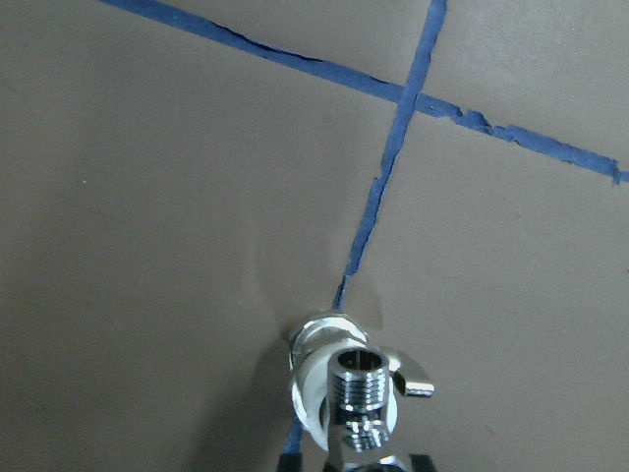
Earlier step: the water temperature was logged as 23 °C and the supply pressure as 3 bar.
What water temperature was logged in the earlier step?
The water temperature was logged as 23 °C.
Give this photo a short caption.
Threaded fitting on a tiled surface
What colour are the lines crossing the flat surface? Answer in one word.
Blue
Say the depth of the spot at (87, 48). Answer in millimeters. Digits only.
246
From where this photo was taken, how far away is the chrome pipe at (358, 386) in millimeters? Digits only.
150
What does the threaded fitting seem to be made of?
It seems to be made of shiny metal.
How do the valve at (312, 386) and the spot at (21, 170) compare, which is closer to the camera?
valve at (312, 386)
